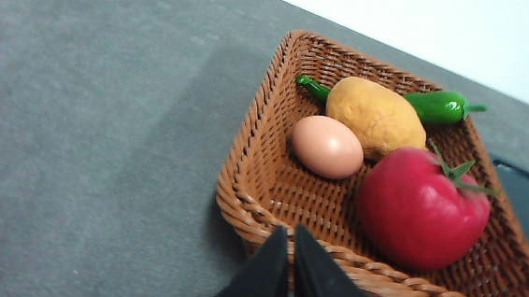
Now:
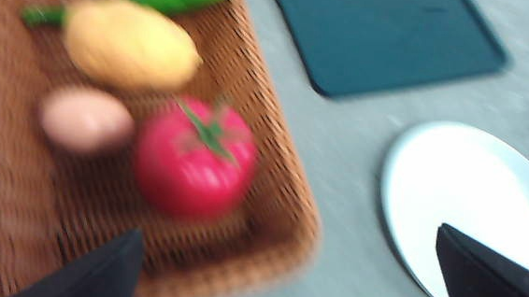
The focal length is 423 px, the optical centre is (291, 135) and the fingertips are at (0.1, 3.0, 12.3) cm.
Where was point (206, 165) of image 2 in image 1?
[449, 192]
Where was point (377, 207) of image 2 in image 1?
out of view
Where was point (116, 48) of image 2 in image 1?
[372, 103]
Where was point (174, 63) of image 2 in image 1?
[412, 134]
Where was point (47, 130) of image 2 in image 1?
[292, 138]
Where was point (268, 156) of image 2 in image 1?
[491, 236]
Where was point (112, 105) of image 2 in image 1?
[354, 138]
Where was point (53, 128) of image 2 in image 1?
[298, 137]
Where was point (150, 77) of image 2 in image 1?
[388, 136]
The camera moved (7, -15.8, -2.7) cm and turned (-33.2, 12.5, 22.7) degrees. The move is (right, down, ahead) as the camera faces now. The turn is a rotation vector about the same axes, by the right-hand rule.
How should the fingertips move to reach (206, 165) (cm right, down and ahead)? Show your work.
Same point in image 1: (449, 192)
Lens distortion: small
With the camera's turn undone = (449, 192) rotated by (33.2, -12.5, -22.7) degrees = (322, -112)
Disparity in y = -112 - 165 = -277 px
Pixels from centre = -112 - 135 = -247 px
Depth = (focal length * move down - pixels from centre * move ahead) / disparity = (423 * (-15.8) - (-247) * (-2.7)) / (-277) = (-6683.4 - 666.9) / (-277) = -7350.3 / (-277) = 26.5 cm
Right of the camera = (x - centre x) * depth / focal length = (206 - 291) * 26.5 / 423 = -5.3 cm
Down from the camera = (y - centre y) * depth / focal length = (165 - 135) * 26.5 / 423 = 1.9 cm
Offset = (right, down, depth) - fingertips = (-5.3, 1.9, 26.5) - (0.1, 3.0, 12.3) = (-5.4, -1.1, 14.2) cm
If I closed now, would that point be between the fingertips? no
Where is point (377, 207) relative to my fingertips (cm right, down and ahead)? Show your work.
Same point in image 1: out of view, so can't triangulate
Depth by eye ~ 37.5 cm
Right of the camera = (x - centre x) * depth / focal length = (377 - 291) * 37.5 / 423 = 7.6 cm
Down from the camera = (y - centre y) * depth / focal length = (207 - 135) * 37.5 / 423 = 6.4 cm
Offset = (right, down, depth) - fingertips = (7.6, 6.4, 37.5) - (0.1, 3.0, 12.3) = (7.5, 3.4, 25.2) cm
If I closed now, would that point be between the fingertips? no
